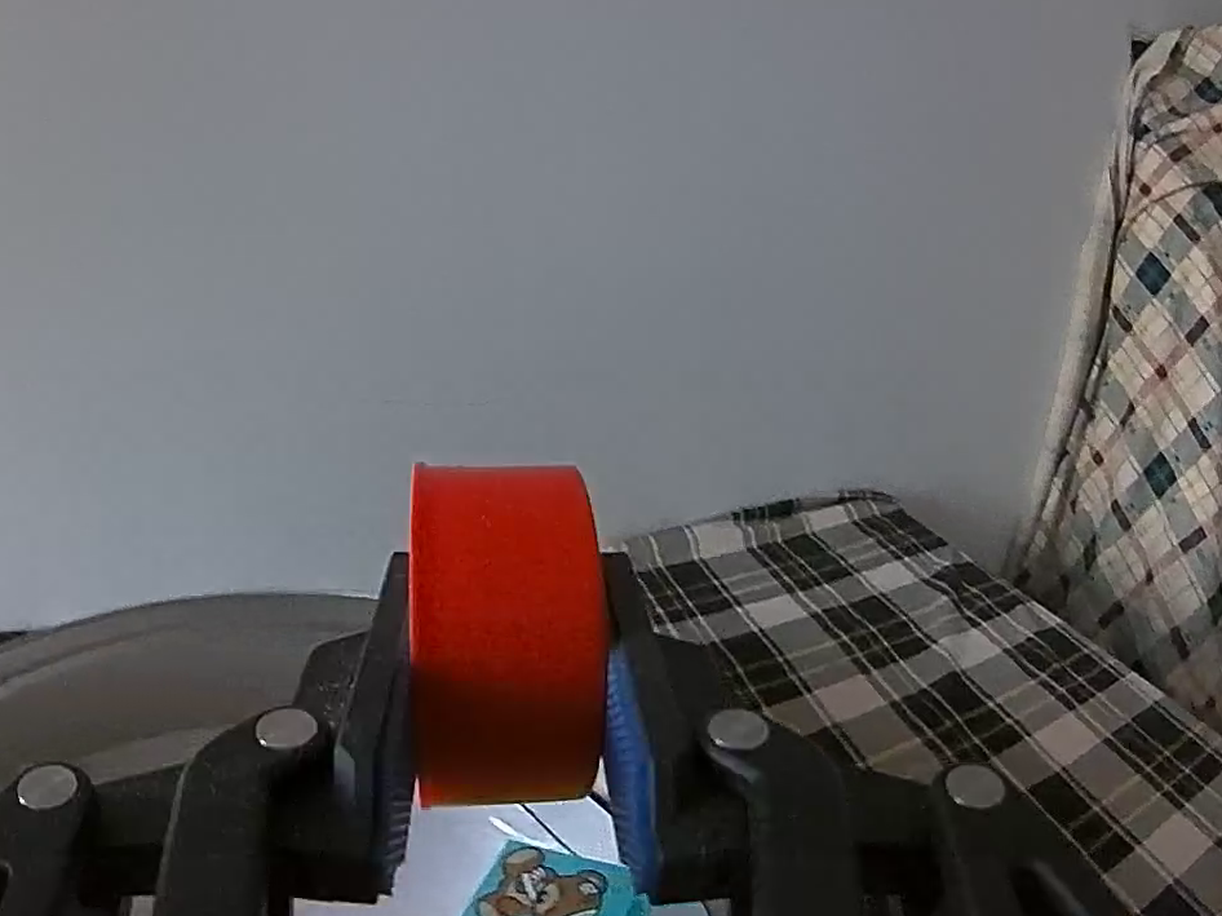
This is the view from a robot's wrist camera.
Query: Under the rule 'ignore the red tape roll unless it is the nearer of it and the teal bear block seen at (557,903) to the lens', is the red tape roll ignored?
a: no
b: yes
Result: a: no
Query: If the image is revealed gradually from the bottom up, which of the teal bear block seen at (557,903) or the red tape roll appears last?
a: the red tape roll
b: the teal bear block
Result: a: the red tape roll
